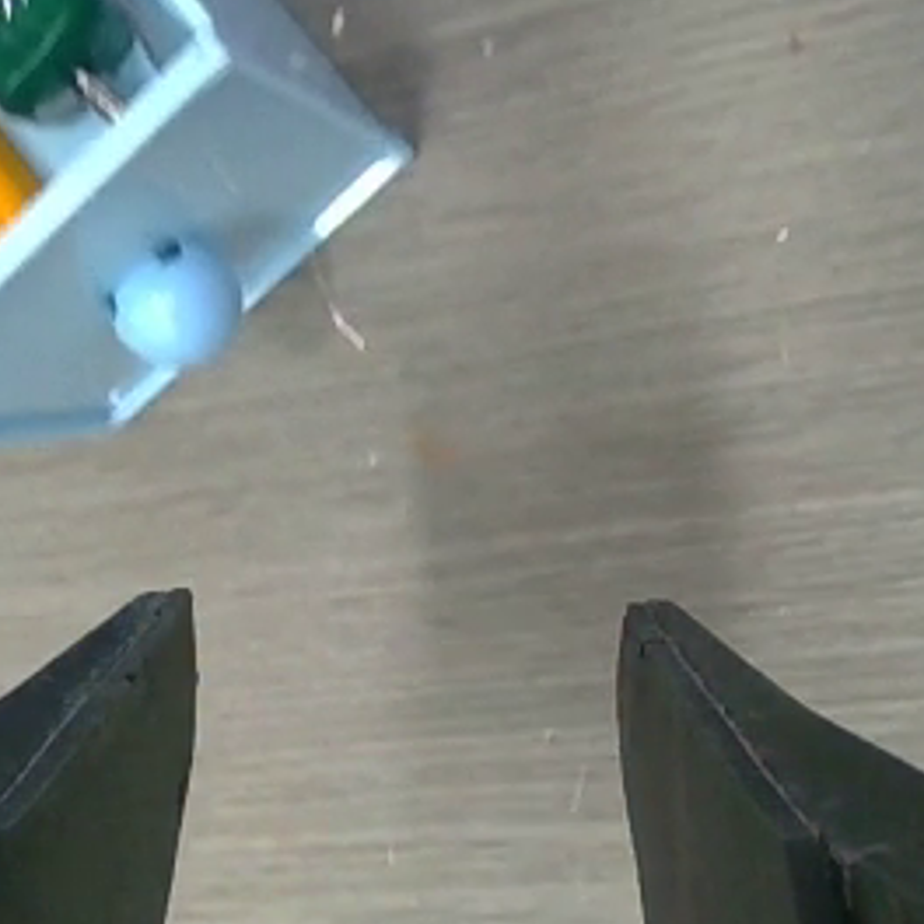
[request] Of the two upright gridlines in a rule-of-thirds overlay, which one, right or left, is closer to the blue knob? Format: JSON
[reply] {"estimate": "left"}
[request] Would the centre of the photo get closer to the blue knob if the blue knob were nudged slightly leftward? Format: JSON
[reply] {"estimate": "no"}
